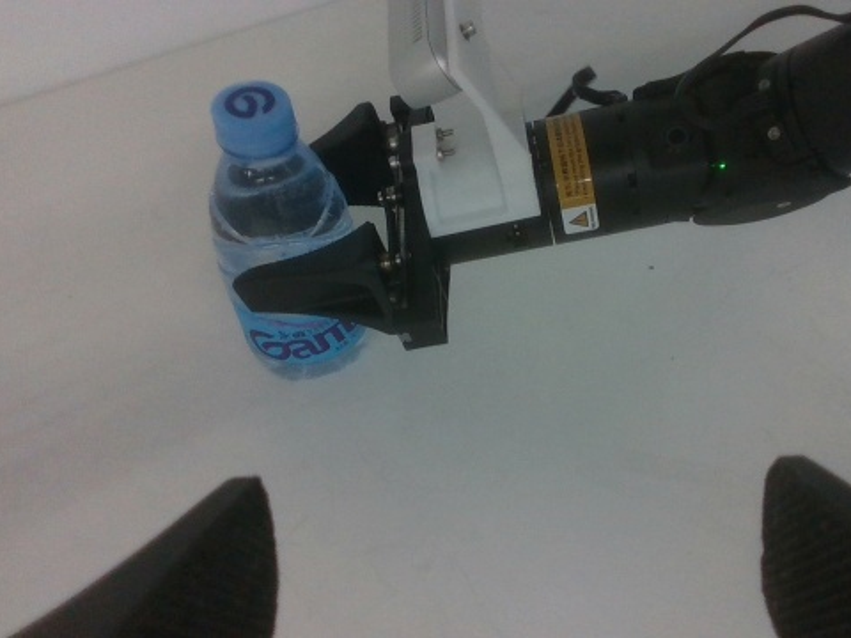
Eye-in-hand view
What's the distance to the bottle from the camera position?
A) 33.9 cm
B) 11.3 cm
C) 16.3 cm
D) 23.5 cm
Answer: A) 33.9 cm
Which way must you shift to be aligned with the bottle: left or right?
A) left
B) right
Answer: A) left
